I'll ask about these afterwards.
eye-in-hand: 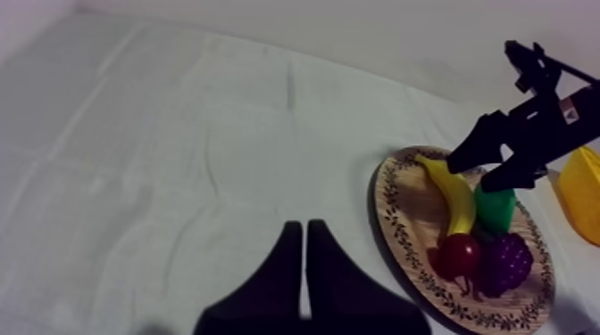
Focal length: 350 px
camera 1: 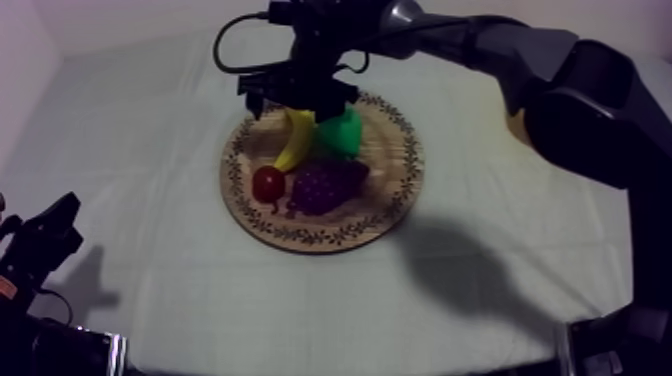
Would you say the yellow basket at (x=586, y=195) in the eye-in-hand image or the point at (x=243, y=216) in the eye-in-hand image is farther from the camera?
the yellow basket at (x=586, y=195) in the eye-in-hand image
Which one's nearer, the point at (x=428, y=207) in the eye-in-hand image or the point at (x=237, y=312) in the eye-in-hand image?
the point at (x=237, y=312) in the eye-in-hand image
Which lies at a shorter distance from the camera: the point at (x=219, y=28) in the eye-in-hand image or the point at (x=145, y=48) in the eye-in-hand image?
the point at (x=145, y=48) in the eye-in-hand image
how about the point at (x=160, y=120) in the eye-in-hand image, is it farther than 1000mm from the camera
no
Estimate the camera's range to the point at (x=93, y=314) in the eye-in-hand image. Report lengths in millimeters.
237mm
